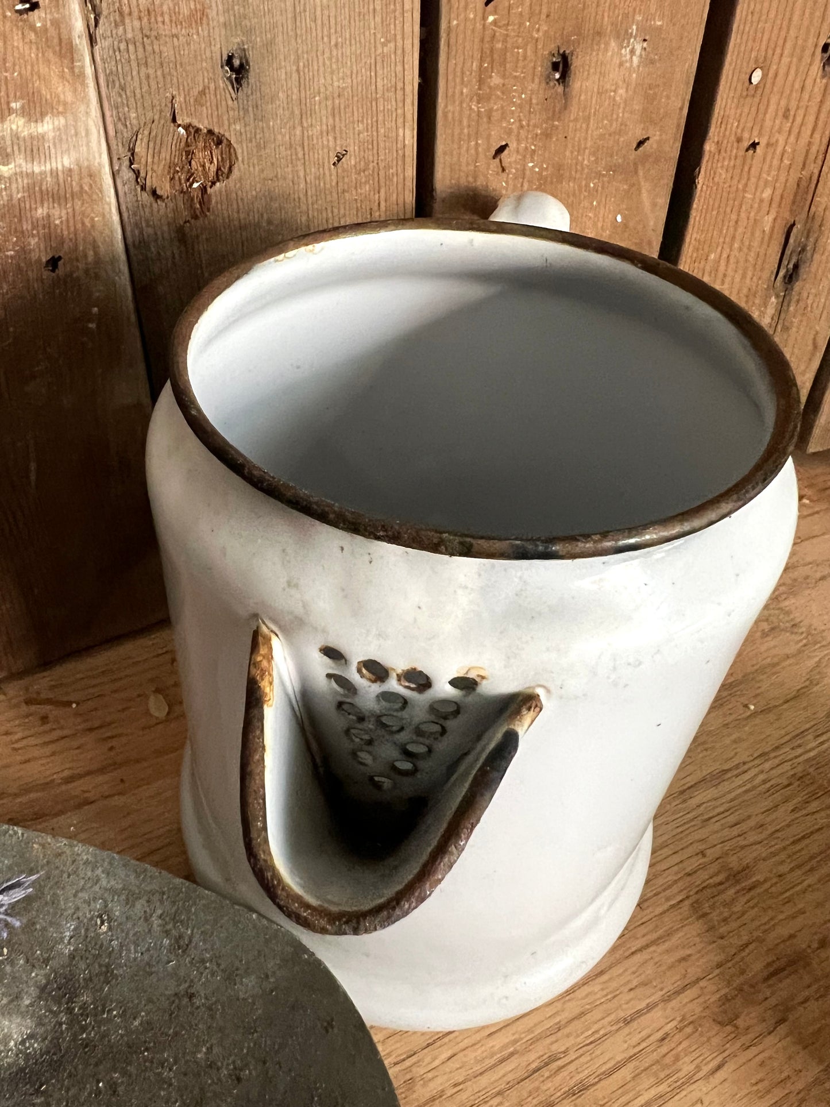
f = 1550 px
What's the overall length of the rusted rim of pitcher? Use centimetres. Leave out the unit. 11.5
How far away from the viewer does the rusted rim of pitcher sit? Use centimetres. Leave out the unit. 27.2
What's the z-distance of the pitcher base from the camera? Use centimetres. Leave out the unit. 37.1
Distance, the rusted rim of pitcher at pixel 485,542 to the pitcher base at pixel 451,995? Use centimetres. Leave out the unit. 14.7
